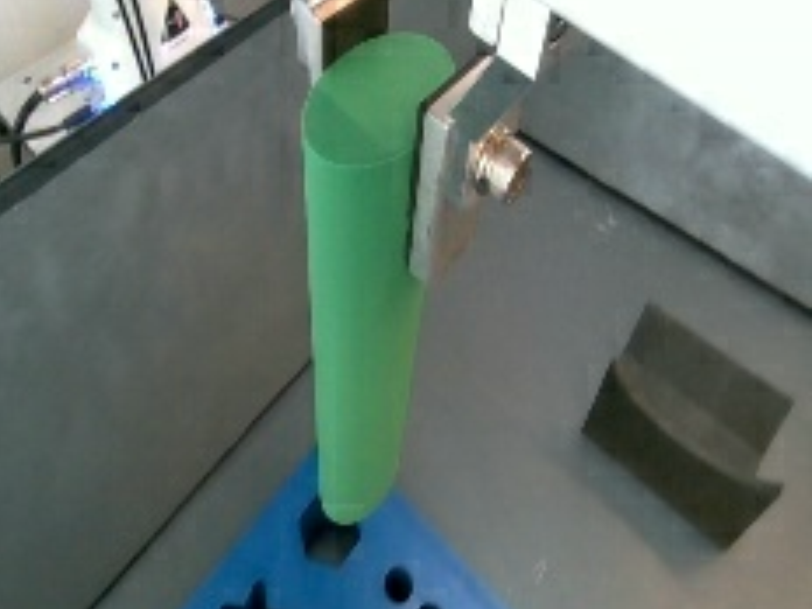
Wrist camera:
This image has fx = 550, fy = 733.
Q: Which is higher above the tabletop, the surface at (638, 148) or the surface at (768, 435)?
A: The surface at (638, 148)
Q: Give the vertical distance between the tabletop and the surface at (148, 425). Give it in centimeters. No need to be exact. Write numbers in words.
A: Five centimetres
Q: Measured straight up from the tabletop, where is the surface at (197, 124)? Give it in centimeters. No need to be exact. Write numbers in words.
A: Fourteen centimetres
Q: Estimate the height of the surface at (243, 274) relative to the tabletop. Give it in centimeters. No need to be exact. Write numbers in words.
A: Seven centimetres
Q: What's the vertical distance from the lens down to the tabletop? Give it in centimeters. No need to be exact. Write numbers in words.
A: Forty-one centimetres
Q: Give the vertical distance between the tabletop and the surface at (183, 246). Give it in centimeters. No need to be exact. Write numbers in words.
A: Ten centimetres
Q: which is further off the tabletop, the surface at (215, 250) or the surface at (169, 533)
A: The surface at (215, 250)
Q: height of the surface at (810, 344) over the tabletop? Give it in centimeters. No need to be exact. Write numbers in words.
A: Zero centimetres
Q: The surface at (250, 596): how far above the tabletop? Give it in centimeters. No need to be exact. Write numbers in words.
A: Five centimetres
